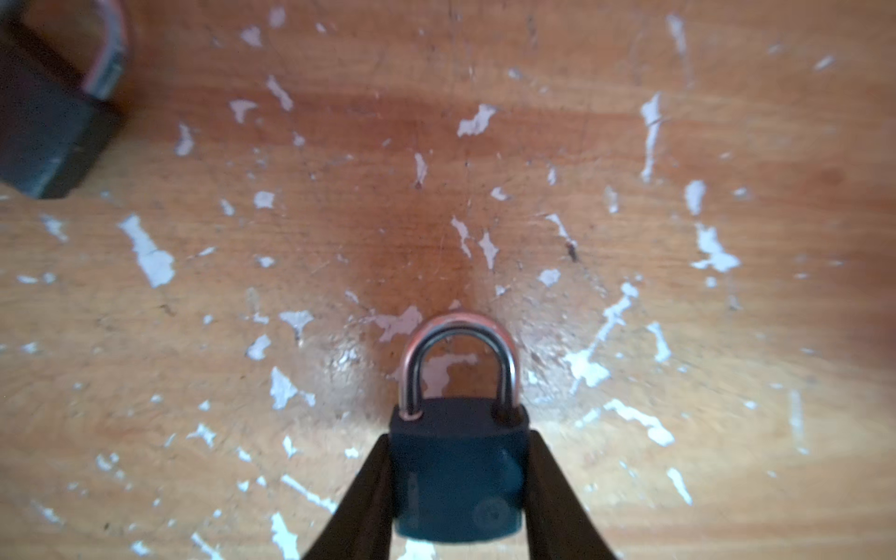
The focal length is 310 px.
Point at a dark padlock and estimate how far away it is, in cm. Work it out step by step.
Location: (458, 442)
Endpoints: (389, 427), (528, 427)
Size in the image = 528 - 389 = 139 px
Real size: about 3.6 cm
Distance from the camera = focal length * real size / size in the image = 310 * 3.6 / 139 = 8.0 cm
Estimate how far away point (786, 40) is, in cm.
9.2
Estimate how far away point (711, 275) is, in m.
0.107
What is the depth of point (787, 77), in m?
0.094
